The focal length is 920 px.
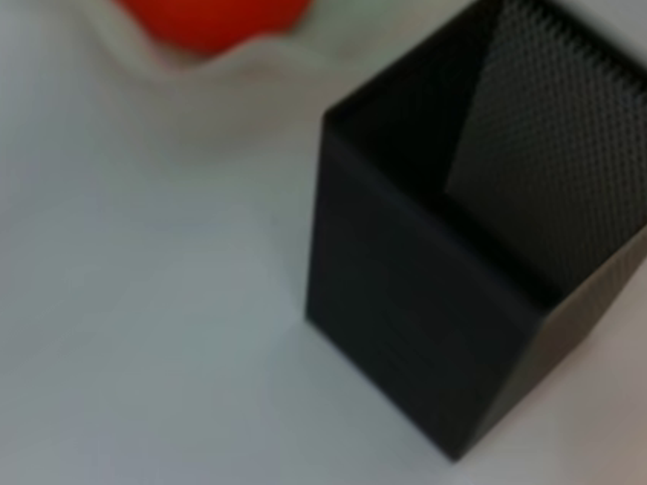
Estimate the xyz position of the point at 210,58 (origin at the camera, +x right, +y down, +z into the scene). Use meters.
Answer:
(-0.044, -0.072, 0.363)

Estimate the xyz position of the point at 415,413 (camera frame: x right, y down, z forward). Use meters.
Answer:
(0.029, 0.054, 0.293)

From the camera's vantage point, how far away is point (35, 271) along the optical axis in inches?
12.56

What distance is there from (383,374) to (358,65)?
13.3 cm

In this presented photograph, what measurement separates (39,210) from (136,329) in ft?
0.198

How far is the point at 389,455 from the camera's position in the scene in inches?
11.59

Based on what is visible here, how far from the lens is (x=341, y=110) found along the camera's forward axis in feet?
0.732

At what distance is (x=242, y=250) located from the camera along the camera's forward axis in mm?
327

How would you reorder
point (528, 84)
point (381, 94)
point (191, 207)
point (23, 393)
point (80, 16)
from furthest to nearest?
point (80, 16) > point (191, 207) > point (23, 393) > point (528, 84) > point (381, 94)

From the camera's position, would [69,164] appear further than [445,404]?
Yes

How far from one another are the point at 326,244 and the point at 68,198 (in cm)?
11.9

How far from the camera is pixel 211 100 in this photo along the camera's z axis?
1.175 ft

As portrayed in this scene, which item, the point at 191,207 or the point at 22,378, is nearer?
the point at 22,378

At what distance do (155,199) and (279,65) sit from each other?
0.250ft

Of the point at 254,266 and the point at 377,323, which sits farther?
the point at 254,266

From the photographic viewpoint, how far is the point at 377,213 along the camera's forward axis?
227mm

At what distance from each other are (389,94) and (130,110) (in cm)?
15.0

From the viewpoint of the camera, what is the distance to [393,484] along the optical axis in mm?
290

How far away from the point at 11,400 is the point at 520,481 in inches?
6.48

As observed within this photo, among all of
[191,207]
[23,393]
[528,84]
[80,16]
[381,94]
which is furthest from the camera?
[80,16]

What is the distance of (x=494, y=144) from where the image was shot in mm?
292

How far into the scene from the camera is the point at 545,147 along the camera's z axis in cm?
27.5

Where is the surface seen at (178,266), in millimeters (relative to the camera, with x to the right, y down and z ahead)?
(-51, 9, 323)
